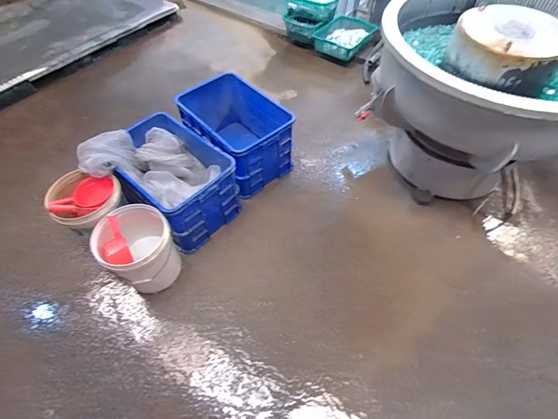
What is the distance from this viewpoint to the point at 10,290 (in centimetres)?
166.7

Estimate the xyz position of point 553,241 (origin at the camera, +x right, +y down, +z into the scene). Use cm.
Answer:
(149.3, 17.5, 177.9)

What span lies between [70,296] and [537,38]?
95.99 inches

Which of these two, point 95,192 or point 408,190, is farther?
point 408,190

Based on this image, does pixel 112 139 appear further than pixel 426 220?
No

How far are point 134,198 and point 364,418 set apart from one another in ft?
4.483

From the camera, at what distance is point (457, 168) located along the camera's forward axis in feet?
5.849

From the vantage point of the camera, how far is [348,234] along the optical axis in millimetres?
1844

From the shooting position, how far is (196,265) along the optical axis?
5.585 feet

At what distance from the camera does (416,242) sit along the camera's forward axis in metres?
1.803

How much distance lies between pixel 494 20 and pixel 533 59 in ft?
1.078

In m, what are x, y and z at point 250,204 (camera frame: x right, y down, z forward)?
(-0.167, -0.027, 1.932)

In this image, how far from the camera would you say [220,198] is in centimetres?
166.0

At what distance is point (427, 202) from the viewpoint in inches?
76.46

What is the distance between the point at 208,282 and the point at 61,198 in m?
0.799

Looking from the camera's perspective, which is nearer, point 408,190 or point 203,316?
point 203,316

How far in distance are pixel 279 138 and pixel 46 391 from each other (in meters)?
1.578

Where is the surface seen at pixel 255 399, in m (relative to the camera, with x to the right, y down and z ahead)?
(-0.095, 0.785, 1.353)

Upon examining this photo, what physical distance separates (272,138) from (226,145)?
24.8 cm

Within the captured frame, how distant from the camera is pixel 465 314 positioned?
1580mm

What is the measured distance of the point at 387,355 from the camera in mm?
1450
